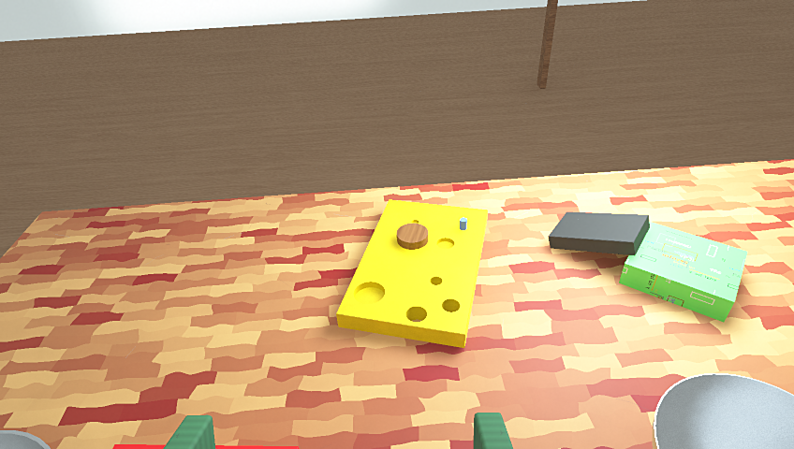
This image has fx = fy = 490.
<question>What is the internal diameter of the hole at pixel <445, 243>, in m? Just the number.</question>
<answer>0.022</answer>
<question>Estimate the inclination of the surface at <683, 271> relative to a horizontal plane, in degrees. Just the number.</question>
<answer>0</answer>
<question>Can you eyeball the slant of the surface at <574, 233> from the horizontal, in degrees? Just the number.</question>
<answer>19</answer>
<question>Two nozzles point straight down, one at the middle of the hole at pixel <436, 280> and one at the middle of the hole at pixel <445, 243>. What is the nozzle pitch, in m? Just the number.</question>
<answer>0.067</answer>
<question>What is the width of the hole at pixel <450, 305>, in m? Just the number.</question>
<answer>0.019</answer>
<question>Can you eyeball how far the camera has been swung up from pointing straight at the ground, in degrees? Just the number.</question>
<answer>53</answer>
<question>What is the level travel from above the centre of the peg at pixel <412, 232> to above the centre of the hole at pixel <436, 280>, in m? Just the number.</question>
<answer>0.079</answer>
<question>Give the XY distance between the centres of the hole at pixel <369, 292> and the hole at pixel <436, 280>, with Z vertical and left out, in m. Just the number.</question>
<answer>0.076</answer>
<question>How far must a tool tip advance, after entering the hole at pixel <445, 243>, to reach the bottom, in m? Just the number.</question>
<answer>0.006</answer>
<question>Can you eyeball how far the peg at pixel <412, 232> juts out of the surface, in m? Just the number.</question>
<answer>0.011</answer>
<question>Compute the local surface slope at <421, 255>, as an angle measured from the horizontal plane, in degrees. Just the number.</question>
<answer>0</answer>
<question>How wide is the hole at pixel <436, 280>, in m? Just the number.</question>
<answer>0.014</answer>
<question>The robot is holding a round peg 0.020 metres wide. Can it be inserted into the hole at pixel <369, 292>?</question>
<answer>Yes</answer>
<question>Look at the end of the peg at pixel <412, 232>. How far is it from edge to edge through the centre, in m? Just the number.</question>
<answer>0.039</answer>
